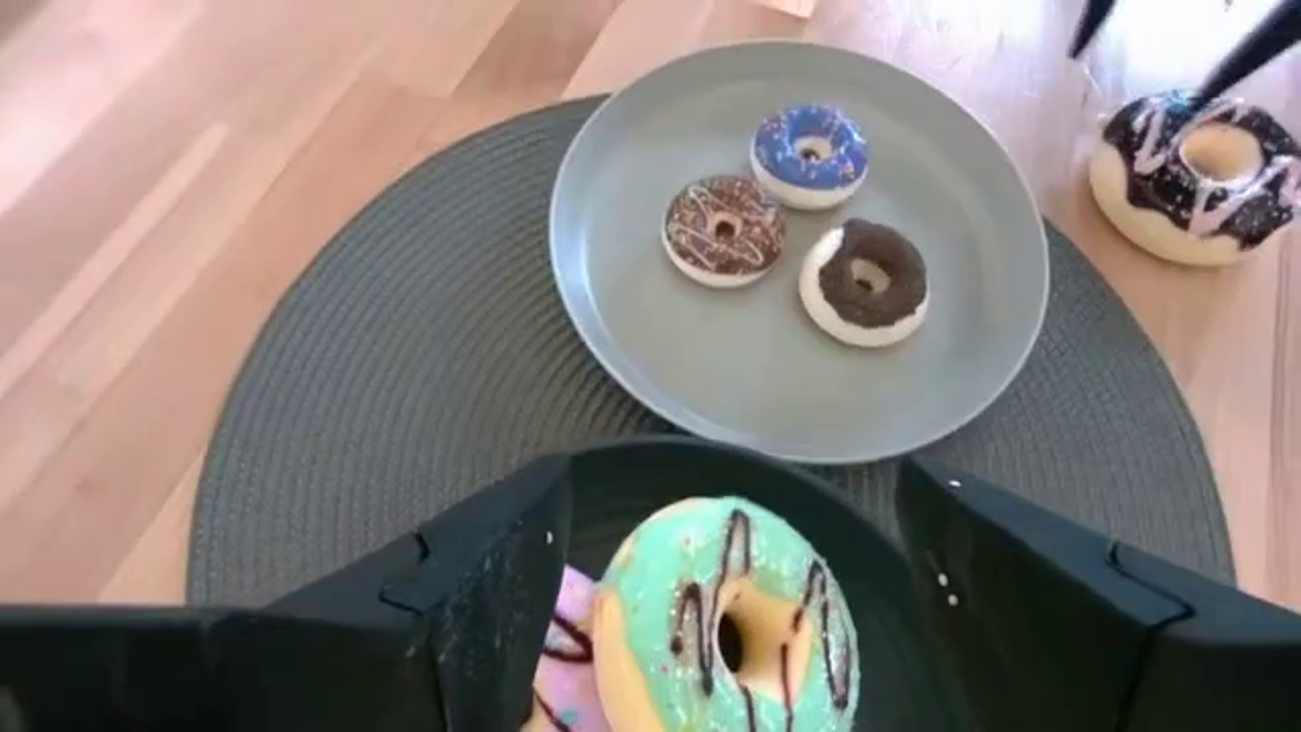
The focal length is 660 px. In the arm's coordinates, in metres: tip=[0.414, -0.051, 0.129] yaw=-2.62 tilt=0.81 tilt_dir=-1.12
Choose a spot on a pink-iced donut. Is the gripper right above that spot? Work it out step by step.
Pink-iced donut: at (572, 619)
Spot straight below the gripper: (675, 565)
Gap right in the image ≈ -0.028 m
Gap up in the image ≈ -0.010 m
Image right, in the arm's axes = (cos(yaw), sin(yaw)) = (cos(-2.62), sin(-2.62)) = (-0.867, -0.498)
Image up, in the arm's axes = (-sin(yaw), cos(yaw)) = (0.498, -0.867)
Move = gap right × image right + gap up × image up = -0.028 × (-0.867, -0.498) + (-0.010) × (0.498, -0.867) = (0.019, 0.023) m
New position = tip + move = (0.414, -0.051) + (0.019, 0.023) = (0.433, -0.028) m
Distance to move = √(0.019² + 0.023²) = 0.030 m
Lined up (within 0.02 m)? 0.030 ≥ 0.02, so no
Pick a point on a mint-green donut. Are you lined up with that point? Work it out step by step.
Mint-green donut: at (726, 615)
Spot straight below the gripper: (675, 565)
Gap right in the image ≈ 0.016 m
Gap up in the image ≈ -0.010 m
Image right, in the arm's axes = (cos(yaw), sin(yaw)) = (cos(-2.62), sin(-2.62)) = (-0.867, -0.498)
Image up, in the arm's axes = (-sin(yaw), cos(yaw)) = (0.498, -0.867)
Move = gap right × image right + gap up × image up = 0.016 × (-0.867, -0.498) + (-0.010) × (0.498, -0.867) = (-0.019, 0.001) m
New position = tip + move = (0.414, -0.051) + (-0.019, 0.001) = (0.395, -0.050) m
Distance to move = √((-0.019)² + 0.001²) = 0.019 m
Lined up (within 0.02 m)? 0.019 < 0.02, so yes
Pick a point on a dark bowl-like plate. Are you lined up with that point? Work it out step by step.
Dark bowl-like plate: at (671, 472)
Spot straight below the gripper: (675, 565)
Gap right in the image ≈ 0.003 m
Gap up in the image ≈ 0.039 m
Image right, in the arm's axes = (cos(yaw), sin(yaw)) = (cos(-2.62), sin(-2.62)) = (-0.867, -0.498)
Image up, in the arm's axes = (-sin(yaw), cos(yaw)) = (0.498, -0.867)
Move = gap right × image right + gap up × image up = 0.003 × (-0.867, -0.498) + 0.039 × (0.498, -0.867) = (0.017, -0.035) m
New position = tip + move = (0.414, -0.051) + (0.017, -0.035) = (0.431, -0.086) m
Distance to move = √(0.017² + (-0.035)²) = 0.039 m
Lined up (within 0.02 m)? 0.039 ≥ 0.02, so no
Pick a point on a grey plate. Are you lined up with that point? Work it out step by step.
Grey plate: at (956, 346)
Spot straight below the gripper: (675, 565)
Gap right in the image ≈ 0.117 m
Gap up in the image ≈ 0.094 m
Image right, in the arm's axes = (cos(yaw), sin(yaw)) = (cos(-2.62), sin(-2.62)) = (-0.867, -0.498)
Image up, in the arm's axes = (-sin(yaw), cos(yaw)) = (0.498, -0.867)
Move = gap right × image right + gap up × image up = 0.117 × (-0.867, -0.498) + 0.094 × (0.498, -0.867) = (-0.055, -0.140) m
New position = tip + move = (0.414, -0.051) + (-0.055, -0.140) = (0.359, -0.191) m
Distance to move = √((-0.055)² + (-0.140)²) = 0.150 m
Lined up (within 0.02 m)? 0.150 ≥ 0.02, so no
